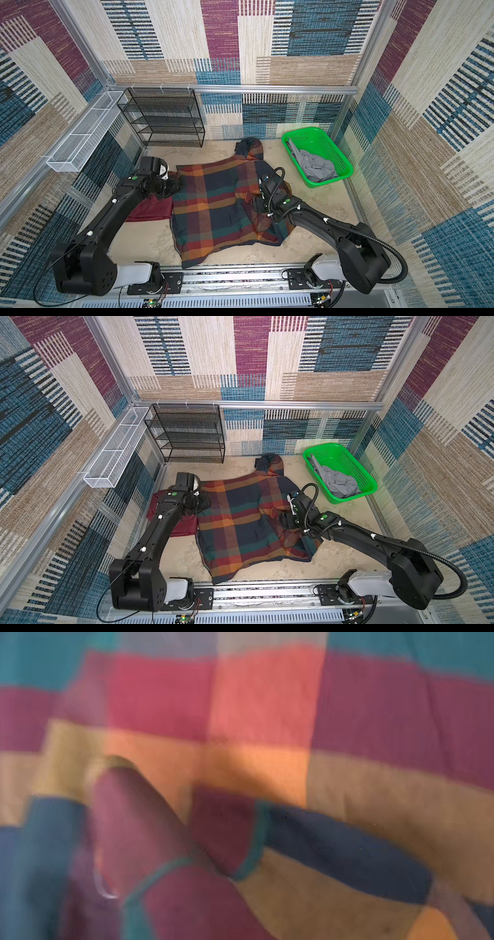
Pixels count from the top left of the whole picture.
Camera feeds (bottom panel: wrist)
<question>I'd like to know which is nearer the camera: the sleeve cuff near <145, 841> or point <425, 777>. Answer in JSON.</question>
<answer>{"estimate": "sleeve cuff near <145, 841>"}</answer>
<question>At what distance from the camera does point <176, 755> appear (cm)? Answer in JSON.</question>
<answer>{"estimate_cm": 16.9}</answer>
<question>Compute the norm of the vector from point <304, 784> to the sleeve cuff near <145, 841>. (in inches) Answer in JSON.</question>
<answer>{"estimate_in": 2.3}</answer>
